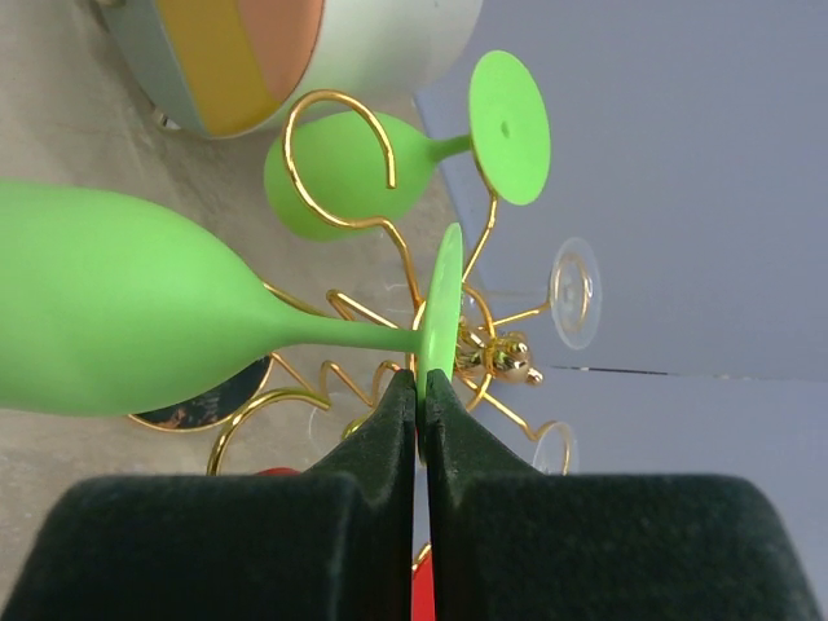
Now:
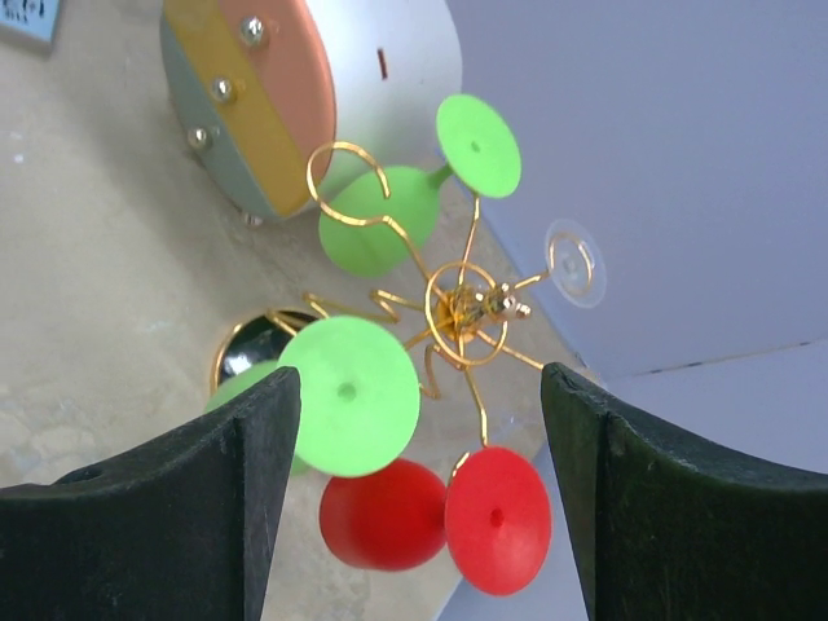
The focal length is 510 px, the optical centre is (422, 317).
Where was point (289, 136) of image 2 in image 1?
[245, 32]
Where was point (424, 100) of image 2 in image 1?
[432, 27]
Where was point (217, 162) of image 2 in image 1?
[130, 31]
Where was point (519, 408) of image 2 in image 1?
hidden
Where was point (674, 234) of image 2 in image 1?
[638, 242]
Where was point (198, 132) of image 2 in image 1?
out of view
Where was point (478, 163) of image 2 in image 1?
[504, 153]
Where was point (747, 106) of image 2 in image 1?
[756, 133]
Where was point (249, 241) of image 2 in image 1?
[160, 147]
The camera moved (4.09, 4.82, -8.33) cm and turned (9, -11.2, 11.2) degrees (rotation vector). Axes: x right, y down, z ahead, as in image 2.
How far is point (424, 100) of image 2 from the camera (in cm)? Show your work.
In image 1: (432, 27)
Lens distortion: small
With the camera's turn undone = (432, 27) rotated by (-9, 11.2, -11.2) degrees = (482, 116)
Parallax in x = 482 - 424 = 58 px
Pixels from centre = 482 - 422 = 60 px
Depth = (focal length * move right - pixels from centre * move ahead) / parallax = (510 * 4.09 - 60 * (-8.33)) / 58 = (2085.9 - (-499.8)) / 58 = 2585.7 / 58 = 44.6 cm
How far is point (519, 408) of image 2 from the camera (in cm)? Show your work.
In image 1: hidden, so can't triangulate
Estimated depth: about 73.2 cm
